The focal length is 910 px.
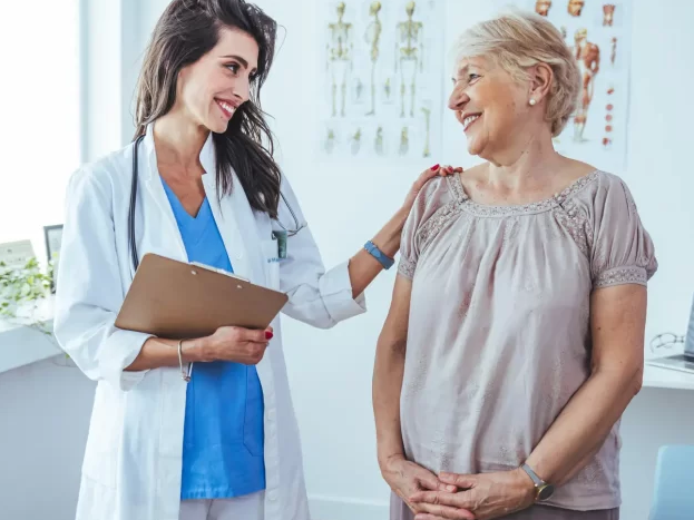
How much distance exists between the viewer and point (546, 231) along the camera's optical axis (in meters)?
1.40

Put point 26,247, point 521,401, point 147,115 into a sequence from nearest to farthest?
1. point 521,401
2. point 147,115
3. point 26,247

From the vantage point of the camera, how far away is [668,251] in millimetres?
3012

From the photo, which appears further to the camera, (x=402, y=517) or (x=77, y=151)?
(x=77, y=151)

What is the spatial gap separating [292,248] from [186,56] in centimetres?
49

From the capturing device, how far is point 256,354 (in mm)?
1650

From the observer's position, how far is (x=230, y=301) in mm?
1574

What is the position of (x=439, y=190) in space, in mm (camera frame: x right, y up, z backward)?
(159, 119, -1564)

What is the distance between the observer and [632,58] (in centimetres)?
298

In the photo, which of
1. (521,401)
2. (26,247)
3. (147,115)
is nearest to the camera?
(521,401)

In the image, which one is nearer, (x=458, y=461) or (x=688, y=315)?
(x=458, y=461)

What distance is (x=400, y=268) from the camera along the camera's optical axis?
1605 mm

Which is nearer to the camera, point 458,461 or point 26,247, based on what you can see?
point 458,461

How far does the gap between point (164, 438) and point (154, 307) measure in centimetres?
26

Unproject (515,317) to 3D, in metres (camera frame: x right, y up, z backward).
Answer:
(0.25, -0.09, -1.37)

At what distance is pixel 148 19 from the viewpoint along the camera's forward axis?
336 centimetres

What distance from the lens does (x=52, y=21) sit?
123 inches

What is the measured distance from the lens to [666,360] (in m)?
2.75

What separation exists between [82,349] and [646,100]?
2.09 meters

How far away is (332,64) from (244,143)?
1433 millimetres

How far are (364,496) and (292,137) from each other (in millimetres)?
1356

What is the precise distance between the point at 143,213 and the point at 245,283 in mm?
321

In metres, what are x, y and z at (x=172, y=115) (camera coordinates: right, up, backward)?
(-0.35, 0.29, -1.83)
